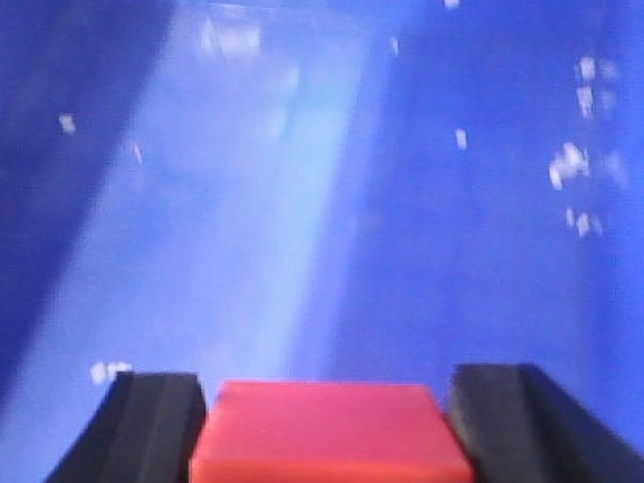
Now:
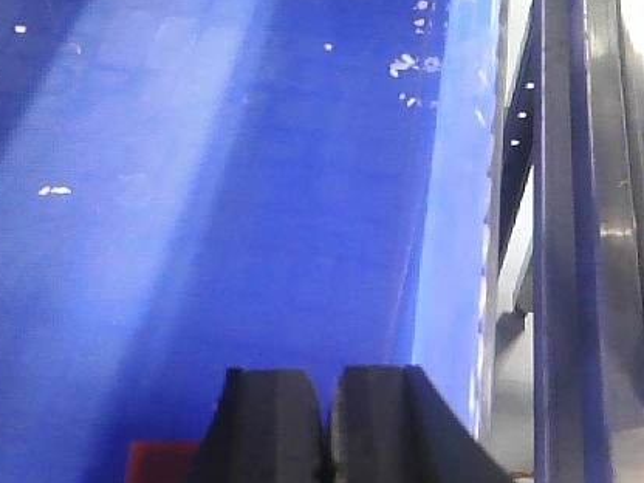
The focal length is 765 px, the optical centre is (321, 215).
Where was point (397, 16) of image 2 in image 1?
[552, 84]
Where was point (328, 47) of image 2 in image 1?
[461, 137]
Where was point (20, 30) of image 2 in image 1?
[68, 125]
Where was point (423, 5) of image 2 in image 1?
[587, 65]
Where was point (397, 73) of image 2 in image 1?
[559, 179]
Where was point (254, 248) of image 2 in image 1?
hidden
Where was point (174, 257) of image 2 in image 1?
hidden
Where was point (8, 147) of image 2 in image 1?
[55, 307]
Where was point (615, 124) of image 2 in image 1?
out of view
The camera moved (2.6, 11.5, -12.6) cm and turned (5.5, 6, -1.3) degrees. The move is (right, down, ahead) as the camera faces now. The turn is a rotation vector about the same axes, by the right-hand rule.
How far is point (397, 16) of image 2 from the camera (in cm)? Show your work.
In image 1: (552, 84)
Lens distortion: small
With the camera's turn undone = (552, 84) rotated by (-5.5, -6, 1.3) degrees = (467, 165)
Shift in y = 165 - 16 = 149 px
Pixels from centre = 165 - 215 = -50 px
Depth = (focal length * move down - pixels from centre * move ahead) / shift = (765 * 11.5 - (-50) * (-12.6)) / 149 = (8797.5 - 630) / 149 = 8167.5 / 149 = 54.8 cm
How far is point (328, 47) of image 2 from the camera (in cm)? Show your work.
In image 1: (461, 137)
Lens distortion: small
With the camera's turn undone = (461, 137) rotated by (-5.5, -6, 1.3) degrees = (380, 214)
Shift in y = 214 - 47 = 167 px
Pixels from centre = 214 - 215 = -1 px
Depth = (focal length * move down - pixels from centre * move ahead) / shift = (765 * 11.5 - (-1) * (-12.6)) / 167 = (8797.5 - 12.6) / 167 = 8784.9 / 167 = 52.6 cm
